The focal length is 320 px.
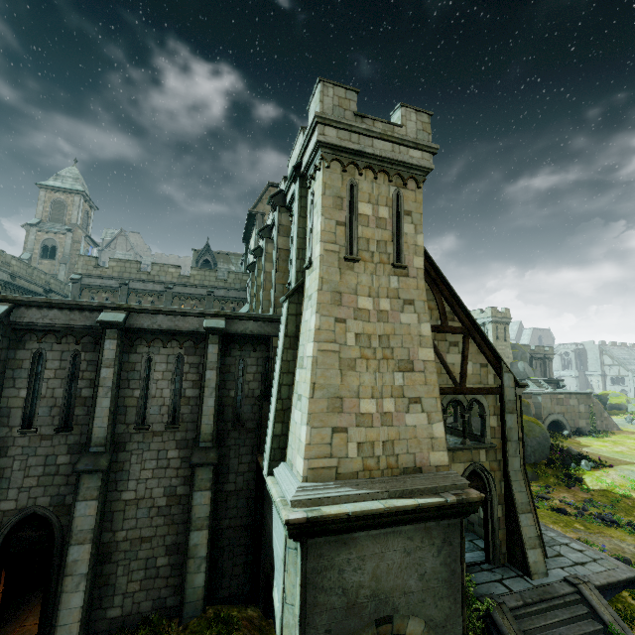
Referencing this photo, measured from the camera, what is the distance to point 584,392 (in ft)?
127

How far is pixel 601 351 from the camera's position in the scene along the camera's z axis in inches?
2891

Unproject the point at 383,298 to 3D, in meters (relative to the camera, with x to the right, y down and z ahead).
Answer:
(1.97, -0.58, 9.46)

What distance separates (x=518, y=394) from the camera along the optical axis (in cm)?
1318

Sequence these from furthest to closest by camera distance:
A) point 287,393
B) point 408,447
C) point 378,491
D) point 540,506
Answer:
point 540,506
point 287,393
point 408,447
point 378,491

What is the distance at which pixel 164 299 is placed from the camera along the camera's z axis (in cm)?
2577

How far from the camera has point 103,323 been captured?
10.3 meters

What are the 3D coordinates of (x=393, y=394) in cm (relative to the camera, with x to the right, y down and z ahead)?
(213, 216, 891)

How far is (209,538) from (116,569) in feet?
9.70

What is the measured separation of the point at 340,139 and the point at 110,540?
14.4 m

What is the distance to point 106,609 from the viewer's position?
969 cm

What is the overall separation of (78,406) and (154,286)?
17.0 meters

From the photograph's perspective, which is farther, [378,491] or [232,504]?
[232,504]

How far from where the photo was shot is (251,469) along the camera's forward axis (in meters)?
11.7

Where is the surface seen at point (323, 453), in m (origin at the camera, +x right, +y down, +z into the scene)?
(0.16, 3.44, 8.00)

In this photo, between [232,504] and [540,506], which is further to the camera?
[540,506]

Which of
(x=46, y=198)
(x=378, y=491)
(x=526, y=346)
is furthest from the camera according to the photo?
(x=526, y=346)

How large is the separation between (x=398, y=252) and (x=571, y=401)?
4142cm

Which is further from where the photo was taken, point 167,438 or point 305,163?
point 167,438

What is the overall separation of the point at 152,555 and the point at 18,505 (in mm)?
4246

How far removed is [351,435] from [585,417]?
4470 cm

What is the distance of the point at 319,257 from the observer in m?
9.06

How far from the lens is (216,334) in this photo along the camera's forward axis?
454 inches
